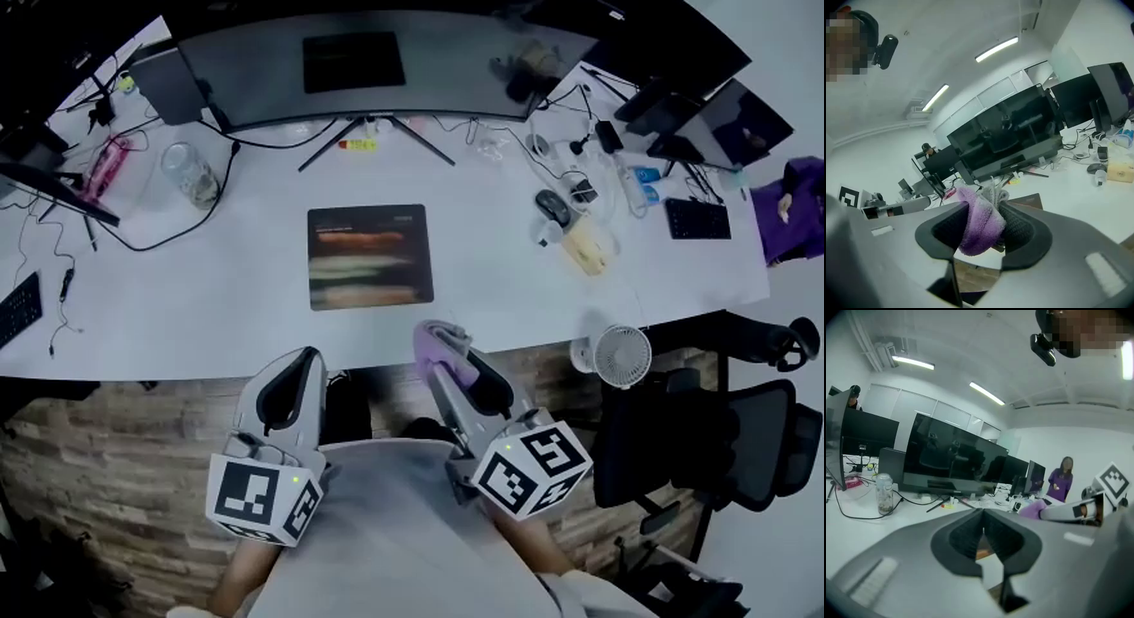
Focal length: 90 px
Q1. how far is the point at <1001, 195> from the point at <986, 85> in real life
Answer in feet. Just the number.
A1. 11.2

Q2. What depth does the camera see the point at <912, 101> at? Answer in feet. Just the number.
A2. 8.8

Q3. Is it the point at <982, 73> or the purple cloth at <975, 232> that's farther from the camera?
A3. point at <982, 73>

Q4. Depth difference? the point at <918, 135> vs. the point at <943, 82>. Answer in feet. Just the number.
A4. 2.3

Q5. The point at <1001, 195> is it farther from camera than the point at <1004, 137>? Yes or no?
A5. No.

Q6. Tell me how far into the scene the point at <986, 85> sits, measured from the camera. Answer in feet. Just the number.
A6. 8.5

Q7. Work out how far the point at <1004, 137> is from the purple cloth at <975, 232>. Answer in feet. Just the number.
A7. 1.5

